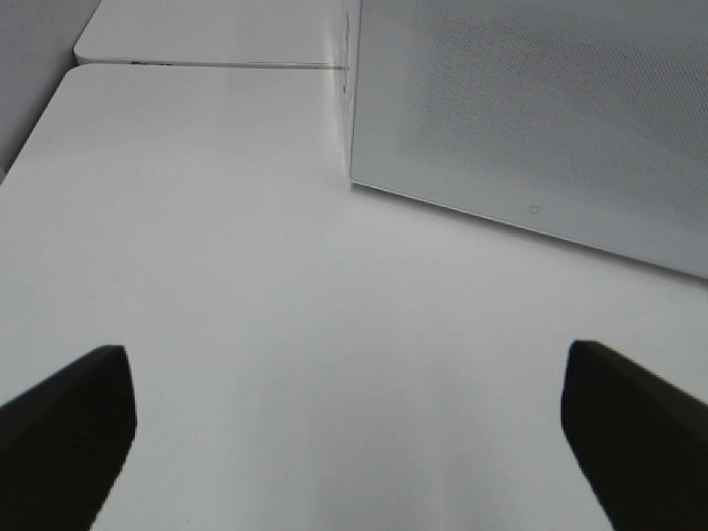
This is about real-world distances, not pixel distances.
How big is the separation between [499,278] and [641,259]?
0.121m

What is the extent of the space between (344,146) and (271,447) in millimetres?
316

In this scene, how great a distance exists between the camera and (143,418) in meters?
0.374

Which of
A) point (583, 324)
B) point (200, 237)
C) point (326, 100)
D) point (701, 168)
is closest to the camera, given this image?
point (701, 168)

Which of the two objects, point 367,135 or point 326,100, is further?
point 326,100

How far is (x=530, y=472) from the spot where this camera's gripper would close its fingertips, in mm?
284

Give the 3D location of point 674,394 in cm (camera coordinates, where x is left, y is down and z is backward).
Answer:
(-5.5, 2.6, -9.4)

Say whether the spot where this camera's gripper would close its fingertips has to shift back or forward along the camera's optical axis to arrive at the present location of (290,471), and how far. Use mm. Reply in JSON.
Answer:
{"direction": "forward", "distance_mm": 230}

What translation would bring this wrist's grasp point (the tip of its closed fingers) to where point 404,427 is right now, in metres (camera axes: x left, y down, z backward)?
(-0.036, 0.095, -0.252)

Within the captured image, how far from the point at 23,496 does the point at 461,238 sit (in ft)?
1.436

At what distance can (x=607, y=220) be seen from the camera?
444mm

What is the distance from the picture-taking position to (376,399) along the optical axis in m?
0.386

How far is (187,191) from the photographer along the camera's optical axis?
1.744 ft

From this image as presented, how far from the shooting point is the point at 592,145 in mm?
399

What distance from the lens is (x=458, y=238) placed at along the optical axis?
0.492 m

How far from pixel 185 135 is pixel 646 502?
0.571m

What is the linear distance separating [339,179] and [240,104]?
0.174 meters

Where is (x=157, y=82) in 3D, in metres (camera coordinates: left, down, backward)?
(0.234, -0.192, -0.662)

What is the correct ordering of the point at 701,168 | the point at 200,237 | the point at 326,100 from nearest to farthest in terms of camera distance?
1. the point at 701,168
2. the point at 200,237
3. the point at 326,100

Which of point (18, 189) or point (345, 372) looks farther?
point (18, 189)

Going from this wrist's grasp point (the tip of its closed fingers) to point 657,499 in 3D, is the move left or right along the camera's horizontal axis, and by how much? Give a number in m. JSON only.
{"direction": "right", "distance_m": 0.050}

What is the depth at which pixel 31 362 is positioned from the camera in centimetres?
40.2

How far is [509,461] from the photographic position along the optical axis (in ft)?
1.173

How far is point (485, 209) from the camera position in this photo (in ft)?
1.598

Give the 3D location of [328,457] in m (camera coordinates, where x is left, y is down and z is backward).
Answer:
(0.016, 0.141, -0.358)

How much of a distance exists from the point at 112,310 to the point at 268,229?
145 mm

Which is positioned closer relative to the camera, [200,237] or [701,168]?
[701,168]
